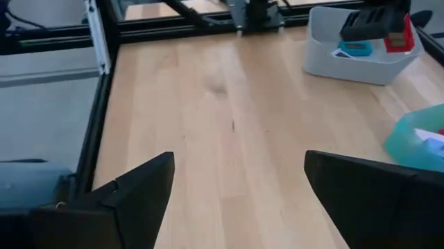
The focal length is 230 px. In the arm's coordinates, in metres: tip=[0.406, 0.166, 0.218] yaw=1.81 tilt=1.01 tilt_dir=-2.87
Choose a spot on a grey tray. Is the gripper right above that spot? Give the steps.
Grey tray: pixel (361, 66)
Spot straight below the gripper: (237, 243)
Gap right in the picture ≈ 0.246 m
Gap up in the picture ≈ 0.295 m
Picture right, in the arm's axes = (cos(yaw), sin(yaw)) = (cos(1.81), sin(1.81)) = (-0.237, 0.972)
Picture up, in the arm's axes = (-sin(yaw), cos(yaw)) = (-0.972, -0.237)
Move = gap right · picture right + gap up · picture up = 0.246 · (-0.237, 0.972) + 0.295 · (-0.972, -0.237) = (-0.345, 0.169) m
Goal = tip + move = (0.406, 0.166) + (-0.345, 0.169) = (0.061, 0.335) m
Distance to move = √((-0.345)² + 0.169²) = 0.384 m
Lined up (within 0.02 m)? 0.384 ≥ 0.02, so no
